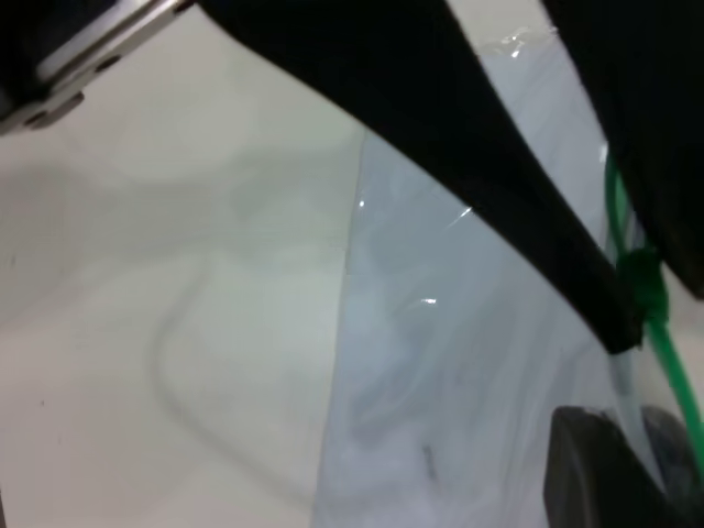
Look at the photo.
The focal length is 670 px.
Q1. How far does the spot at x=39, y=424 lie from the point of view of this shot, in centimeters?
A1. About 31.6 cm.

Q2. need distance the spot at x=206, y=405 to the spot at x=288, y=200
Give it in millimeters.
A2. About 107 mm.

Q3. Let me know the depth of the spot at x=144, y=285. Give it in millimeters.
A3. About 336 mm.

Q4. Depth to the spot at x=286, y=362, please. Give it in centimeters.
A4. About 29.2 cm.

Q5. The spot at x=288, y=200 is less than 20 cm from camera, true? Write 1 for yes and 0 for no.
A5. 0

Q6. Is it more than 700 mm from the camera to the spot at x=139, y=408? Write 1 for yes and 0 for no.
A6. 0

